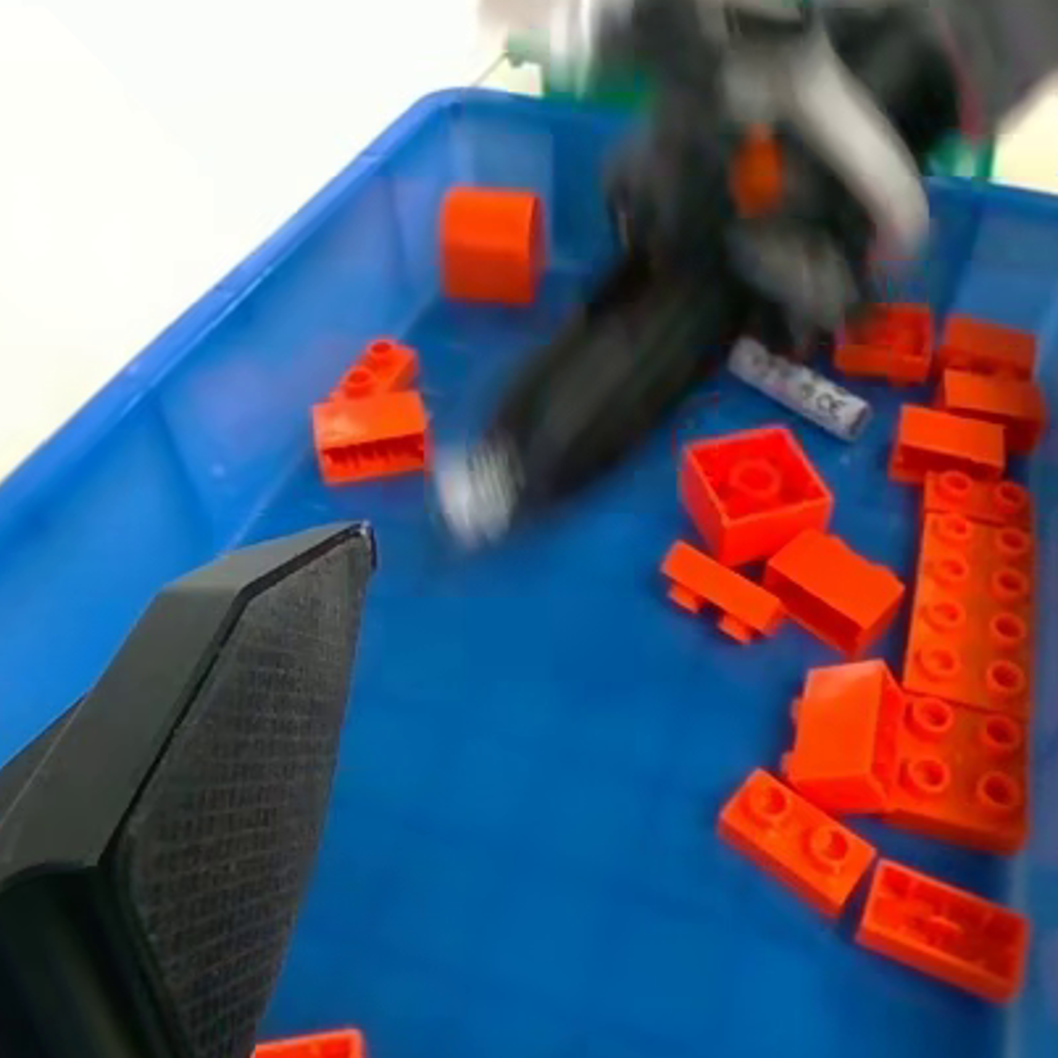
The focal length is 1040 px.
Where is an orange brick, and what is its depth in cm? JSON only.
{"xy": [772, 825], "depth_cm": 21.6}
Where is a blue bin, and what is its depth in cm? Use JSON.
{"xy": [532, 919], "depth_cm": 21.4}
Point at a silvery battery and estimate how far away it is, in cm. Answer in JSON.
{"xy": [782, 380], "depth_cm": 32.6}
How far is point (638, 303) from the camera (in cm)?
23.9
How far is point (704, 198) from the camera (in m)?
0.223
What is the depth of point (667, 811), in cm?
23.1
